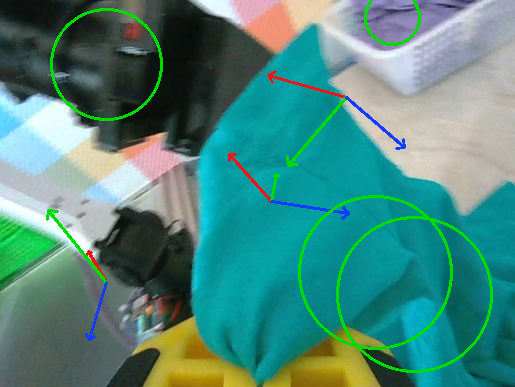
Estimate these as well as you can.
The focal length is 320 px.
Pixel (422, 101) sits 47 cm from the camera.
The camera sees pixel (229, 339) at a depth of 6 cm.
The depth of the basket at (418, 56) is 42 cm.
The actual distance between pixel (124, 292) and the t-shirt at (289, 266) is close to 55 cm.
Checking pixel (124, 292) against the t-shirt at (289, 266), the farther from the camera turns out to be pixel (124, 292).
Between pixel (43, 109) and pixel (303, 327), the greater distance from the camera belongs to pixel (43, 109).
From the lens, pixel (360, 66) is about 61 cm away.
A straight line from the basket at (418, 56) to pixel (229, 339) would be 48 cm long.
